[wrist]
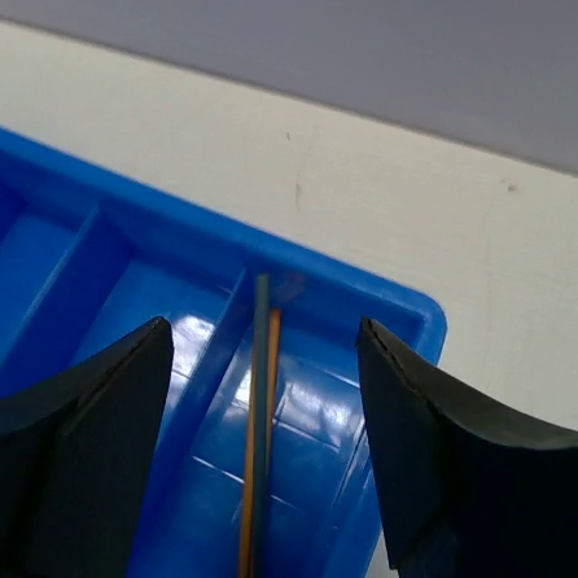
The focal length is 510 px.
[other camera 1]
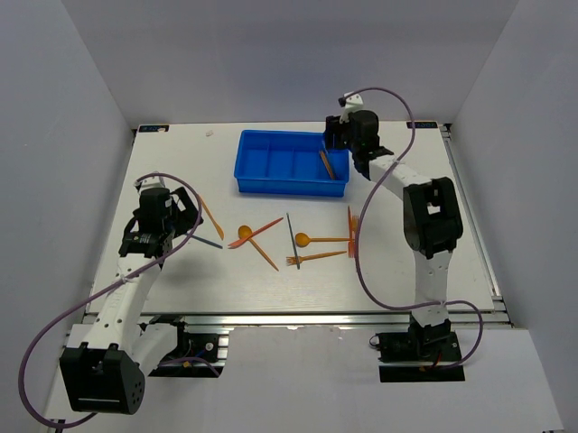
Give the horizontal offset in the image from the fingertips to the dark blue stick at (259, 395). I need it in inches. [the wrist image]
0.3 left
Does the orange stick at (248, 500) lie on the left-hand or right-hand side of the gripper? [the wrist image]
left
